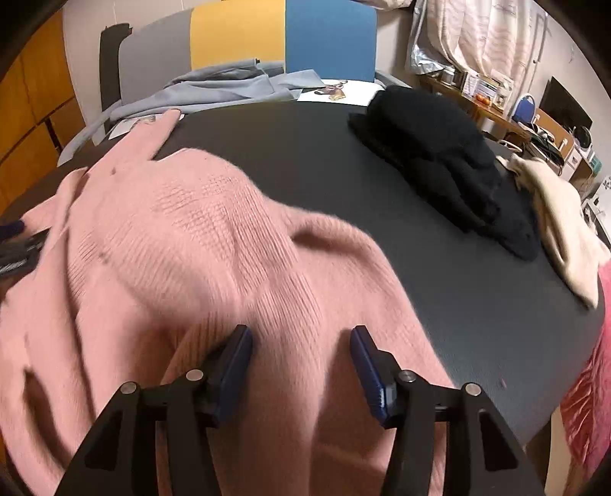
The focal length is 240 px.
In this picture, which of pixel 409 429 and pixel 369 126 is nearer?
pixel 409 429

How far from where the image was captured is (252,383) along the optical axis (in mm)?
100

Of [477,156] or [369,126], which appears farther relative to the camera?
[369,126]

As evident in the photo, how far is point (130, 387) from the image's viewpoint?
60 millimetres

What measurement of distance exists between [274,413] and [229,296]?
0.062 metres

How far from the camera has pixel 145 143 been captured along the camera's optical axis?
0.268 meters

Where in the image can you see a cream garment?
(561, 228)

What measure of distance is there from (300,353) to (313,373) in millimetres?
11

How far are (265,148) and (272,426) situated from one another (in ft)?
0.946

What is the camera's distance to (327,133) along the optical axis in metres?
0.294

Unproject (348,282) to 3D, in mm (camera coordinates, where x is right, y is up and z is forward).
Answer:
(28, -10, 136)

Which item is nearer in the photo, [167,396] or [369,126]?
[167,396]

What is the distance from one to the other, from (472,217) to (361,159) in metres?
0.147

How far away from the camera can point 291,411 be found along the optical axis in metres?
0.091

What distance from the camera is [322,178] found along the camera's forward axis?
23.6 centimetres

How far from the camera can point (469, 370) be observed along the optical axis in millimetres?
122

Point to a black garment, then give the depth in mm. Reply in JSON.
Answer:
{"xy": [438, 160], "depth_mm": 207}

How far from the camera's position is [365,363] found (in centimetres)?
8.8

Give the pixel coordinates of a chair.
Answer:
[237, 34]

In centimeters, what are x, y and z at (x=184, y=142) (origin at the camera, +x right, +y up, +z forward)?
(-17.7, 18.9, 29.1)
